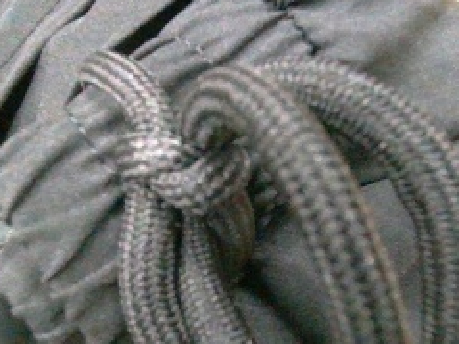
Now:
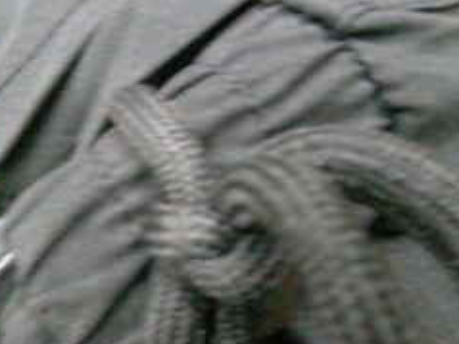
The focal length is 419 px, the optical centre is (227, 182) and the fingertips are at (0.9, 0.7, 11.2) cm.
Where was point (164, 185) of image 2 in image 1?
[133, 118]
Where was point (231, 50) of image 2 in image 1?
[186, 21]
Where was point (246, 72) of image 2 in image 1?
[200, 37]
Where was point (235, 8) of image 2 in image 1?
out of view
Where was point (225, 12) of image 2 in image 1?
out of view
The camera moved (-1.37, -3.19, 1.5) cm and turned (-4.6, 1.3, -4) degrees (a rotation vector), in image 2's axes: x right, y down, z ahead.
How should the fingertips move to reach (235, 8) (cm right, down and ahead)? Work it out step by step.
In image 1: out of view, so can't triangulate
Depth by eye ≈ 12.4 cm
Right of the camera = (x − centre x) × depth / focal length = (235 − 227) × 12.4 / 419 = 0.2 cm
Down from the camera = (y − centre y) × depth / focal length = (8 − 182) × 12.4 / 419 = -5.1 cm
From the fingertips = (right, down, depth) − fingertips = (0.2, -5.1, 12.4) − (0.9, 0.7, 11.2) = (-0.7, -5.8, 1.2) cm
Between the fingers? no
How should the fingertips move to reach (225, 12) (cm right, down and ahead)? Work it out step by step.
In image 1: out of view, so can't triangulate
Depth by eye ≈ 12.2 cm
Right of the camera = (x − centre x) × depth / focal length = (225 − 227) × 12.2 / 419 = -0.1 cm
Down from the camera = (y − centre y) × depth / focal length = (12 − 182) × 12.2 / 419 = -4.9 cm
From the fingertips = (right, down, depth) − fingertips = (-0.1, -4.9, 12.2) − (0.9, 0.7, 11.2) = (-1.0, -5.6, 1.0) cm
Between the fingers? no
